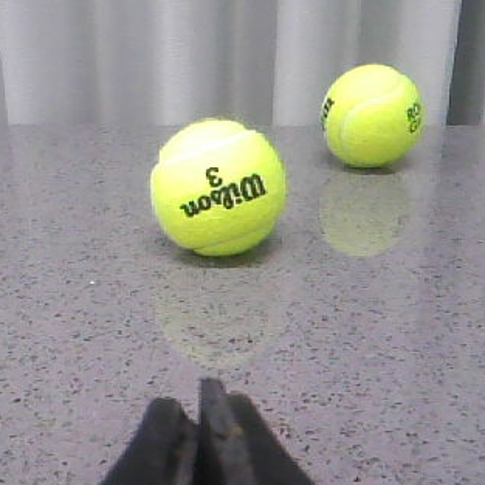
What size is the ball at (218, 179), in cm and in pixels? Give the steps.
Real span: about 6.6 cm
Opposite edges: (218, 120), (218, 254)
Span in pixels = 254 - 120 = 134 px
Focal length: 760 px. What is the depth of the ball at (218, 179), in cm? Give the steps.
Distance = focal length * real span / span in pixels = 760 * 6.6 / 134 = 37.4 cm
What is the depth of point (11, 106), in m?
0.658
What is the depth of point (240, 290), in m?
0.354
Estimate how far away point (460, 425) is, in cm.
25.7
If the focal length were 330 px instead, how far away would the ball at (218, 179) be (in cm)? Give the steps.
Distance = focal length * real span / span in pixels = 330 * 6.6 / 134 = 16.3 cm
